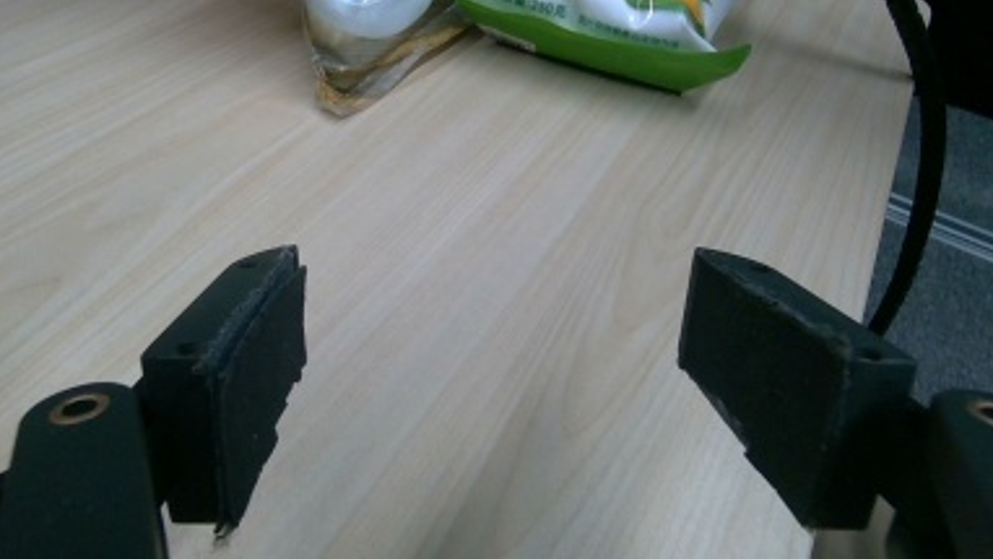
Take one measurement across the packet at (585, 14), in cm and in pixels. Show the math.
Real span ≈ 12.2 cm
Endpoints: (469, 14), (723, 14)
Span in pixels = 723 - 469 = 254 px
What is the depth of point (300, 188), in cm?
22.6
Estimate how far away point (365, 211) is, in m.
0.22
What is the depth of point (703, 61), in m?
0.24
